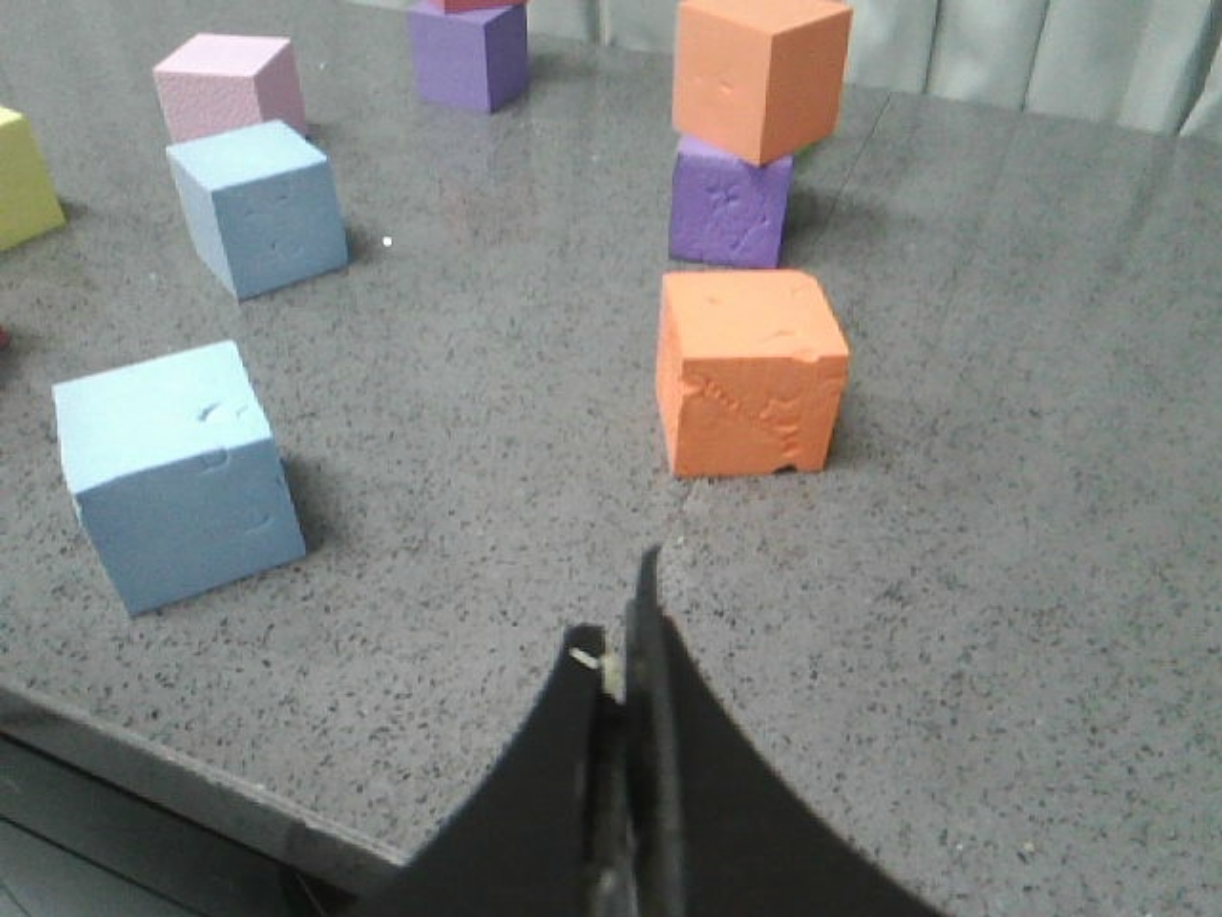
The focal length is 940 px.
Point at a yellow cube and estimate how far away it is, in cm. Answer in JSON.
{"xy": [31, 211], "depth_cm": 51.1}
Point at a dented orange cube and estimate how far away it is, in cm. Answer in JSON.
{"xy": [753, 348], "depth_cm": 34.6}
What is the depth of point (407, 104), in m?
0.668
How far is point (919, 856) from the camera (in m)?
0.266
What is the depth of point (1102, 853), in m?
0.267
